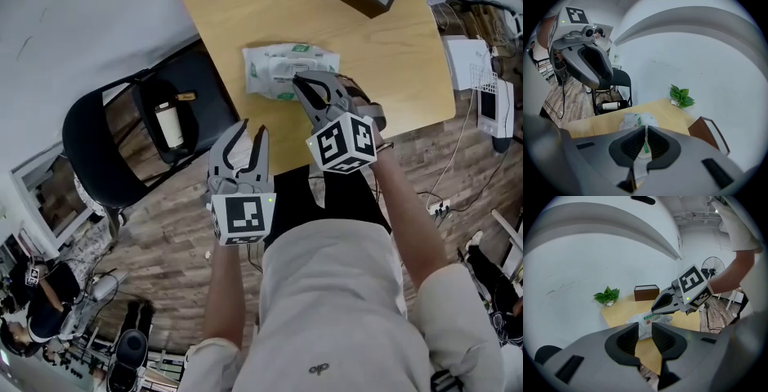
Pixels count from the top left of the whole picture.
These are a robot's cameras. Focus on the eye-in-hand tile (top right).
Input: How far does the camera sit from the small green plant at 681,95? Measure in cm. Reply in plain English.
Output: Maybe 34.7 centimeters.
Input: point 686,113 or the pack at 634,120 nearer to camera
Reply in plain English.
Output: The pack at 634,120 is closer.
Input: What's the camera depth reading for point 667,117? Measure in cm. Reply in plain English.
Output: 29.3 centimeters.
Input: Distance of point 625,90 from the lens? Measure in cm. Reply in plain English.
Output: I'd say 121.8 centimeters.
